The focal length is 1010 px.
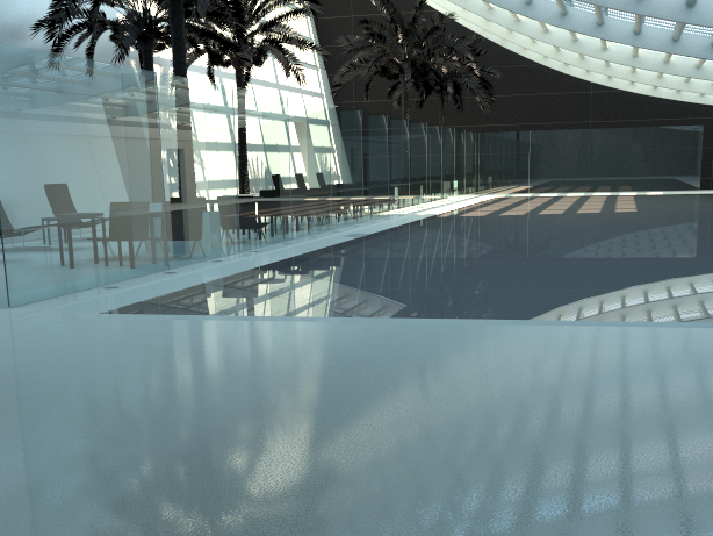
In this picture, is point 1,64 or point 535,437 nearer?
point 535,437

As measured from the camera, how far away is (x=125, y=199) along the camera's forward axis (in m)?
13.2

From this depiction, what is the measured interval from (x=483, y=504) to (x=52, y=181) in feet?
28.2

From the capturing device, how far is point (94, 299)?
1135 cm

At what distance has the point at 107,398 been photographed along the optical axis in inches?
243

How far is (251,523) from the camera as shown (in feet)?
12.7

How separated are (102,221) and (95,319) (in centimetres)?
315

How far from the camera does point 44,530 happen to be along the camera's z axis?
3.83 m

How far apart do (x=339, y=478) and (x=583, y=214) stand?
24129 millimetres

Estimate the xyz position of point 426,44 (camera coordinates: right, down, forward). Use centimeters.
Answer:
(239, -750, 3612)

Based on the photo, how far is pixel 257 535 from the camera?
3733mm

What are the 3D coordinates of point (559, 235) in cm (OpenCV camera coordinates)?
(393, -60, 2000)

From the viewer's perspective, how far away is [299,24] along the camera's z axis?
4545cm

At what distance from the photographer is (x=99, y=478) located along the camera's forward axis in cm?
451

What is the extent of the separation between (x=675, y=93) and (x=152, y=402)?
4144 centimetres

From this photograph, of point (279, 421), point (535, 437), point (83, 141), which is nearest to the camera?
point (535, 437)

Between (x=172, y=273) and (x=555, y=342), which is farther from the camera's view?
(x=172, y=273)

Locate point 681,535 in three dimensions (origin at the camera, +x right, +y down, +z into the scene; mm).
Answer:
(1197, 980, 3644)

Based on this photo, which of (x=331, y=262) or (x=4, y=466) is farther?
(x=331, y=262)

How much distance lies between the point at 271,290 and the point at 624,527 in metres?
8.59

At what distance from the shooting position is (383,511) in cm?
398

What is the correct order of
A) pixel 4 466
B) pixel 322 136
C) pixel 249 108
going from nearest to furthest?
pixel 4 466
pixel 249 108
pixel 322 136

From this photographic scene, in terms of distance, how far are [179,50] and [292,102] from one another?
2.91 meters
